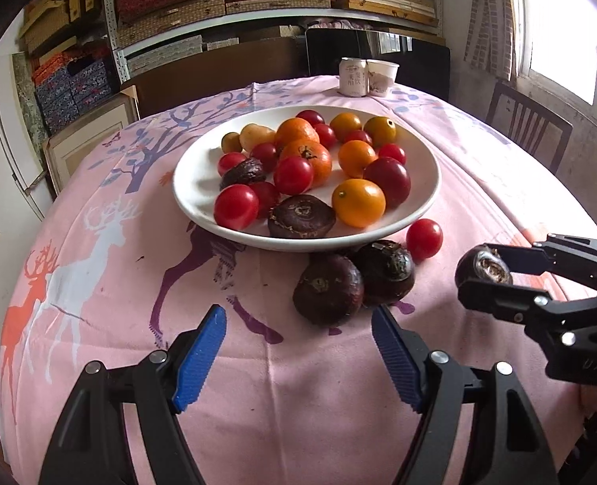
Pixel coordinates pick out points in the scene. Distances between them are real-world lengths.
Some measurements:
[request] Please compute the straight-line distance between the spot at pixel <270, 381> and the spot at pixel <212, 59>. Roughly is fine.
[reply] about 129 cm
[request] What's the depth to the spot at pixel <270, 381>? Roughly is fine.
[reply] about 12 cm
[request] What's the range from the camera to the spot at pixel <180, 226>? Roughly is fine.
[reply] about 21 cm
